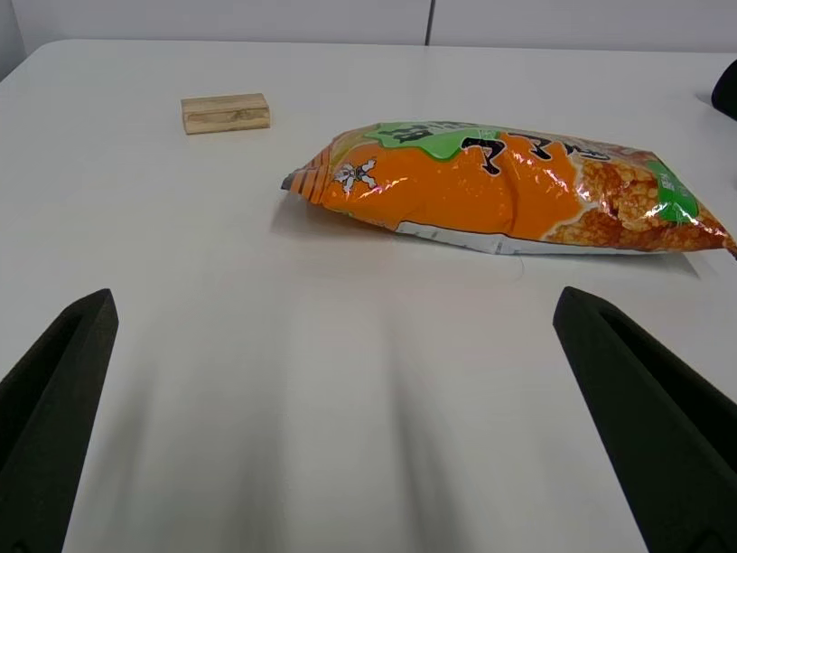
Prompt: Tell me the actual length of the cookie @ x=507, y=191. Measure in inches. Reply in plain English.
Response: The overall length of the cookie @ x=507, y=191 works out to 8.0 inches.

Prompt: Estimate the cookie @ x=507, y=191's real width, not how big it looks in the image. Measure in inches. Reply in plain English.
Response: The real-world width of the cookie @ x=507, y=191 is close to 2.5 inches.

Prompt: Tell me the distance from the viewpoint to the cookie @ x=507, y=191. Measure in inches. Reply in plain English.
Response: The estimated depth of the cookie @ x=507, y=191 from the camera is 11.2 inches.

